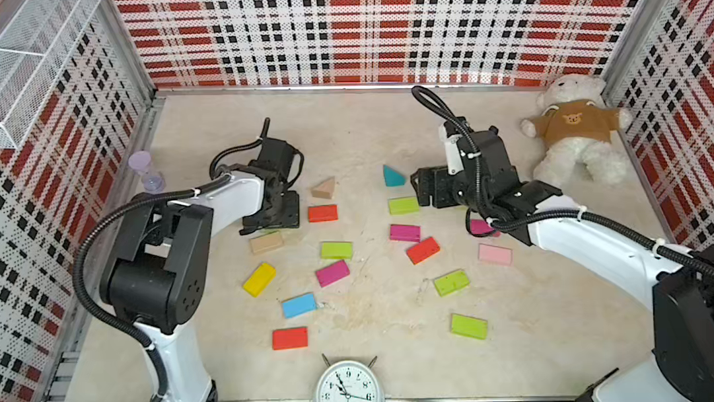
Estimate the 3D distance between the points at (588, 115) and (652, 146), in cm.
18.0
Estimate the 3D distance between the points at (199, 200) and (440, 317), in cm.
52.0
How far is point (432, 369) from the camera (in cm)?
81.4
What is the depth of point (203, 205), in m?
0.56
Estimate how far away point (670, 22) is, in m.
1.03
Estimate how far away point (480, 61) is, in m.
1.25
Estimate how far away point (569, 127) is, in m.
1.07
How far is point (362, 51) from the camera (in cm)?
122.0
